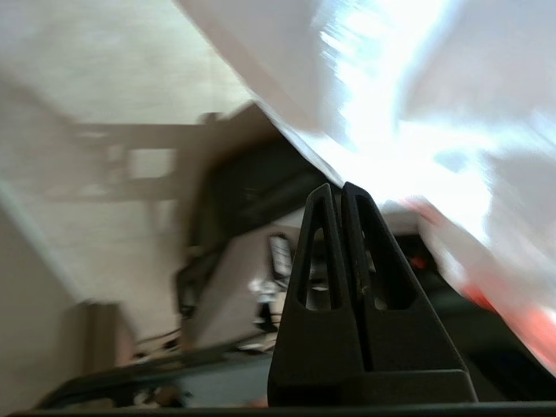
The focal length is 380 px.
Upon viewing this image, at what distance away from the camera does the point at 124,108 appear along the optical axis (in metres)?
0.617

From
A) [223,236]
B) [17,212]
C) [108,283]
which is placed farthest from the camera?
[108,283]

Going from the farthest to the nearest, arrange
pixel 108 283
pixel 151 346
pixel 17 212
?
pixel 151 346
pixel 108 283
pixel 17 212

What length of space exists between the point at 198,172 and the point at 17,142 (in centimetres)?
29.4

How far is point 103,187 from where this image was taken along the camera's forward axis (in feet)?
2.435

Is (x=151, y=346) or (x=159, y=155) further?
(x=151, y=346)

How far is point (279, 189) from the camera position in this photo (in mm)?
503

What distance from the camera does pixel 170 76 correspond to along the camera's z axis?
1.926 feet

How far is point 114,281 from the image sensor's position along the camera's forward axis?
1.009 meters

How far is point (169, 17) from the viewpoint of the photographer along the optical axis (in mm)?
513

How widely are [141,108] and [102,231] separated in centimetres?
34.9

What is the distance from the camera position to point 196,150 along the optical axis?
2.346 ft

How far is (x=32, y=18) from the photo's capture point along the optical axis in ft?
1.571

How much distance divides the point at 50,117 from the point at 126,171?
153mm

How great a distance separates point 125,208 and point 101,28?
387 millimetres

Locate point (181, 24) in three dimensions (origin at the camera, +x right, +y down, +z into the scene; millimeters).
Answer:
(-133, -257, 536)

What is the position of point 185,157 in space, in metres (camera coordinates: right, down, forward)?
(-0.173, -0.095, 0.723)

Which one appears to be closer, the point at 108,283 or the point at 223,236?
the point at 223,236

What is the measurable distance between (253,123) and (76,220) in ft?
1.400

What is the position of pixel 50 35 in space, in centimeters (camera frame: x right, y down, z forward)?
(-28.9, -22.1, 50.1)

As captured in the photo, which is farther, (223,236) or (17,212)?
(17,212)

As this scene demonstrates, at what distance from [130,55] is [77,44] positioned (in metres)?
0.064

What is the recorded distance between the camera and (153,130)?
66.3 cm
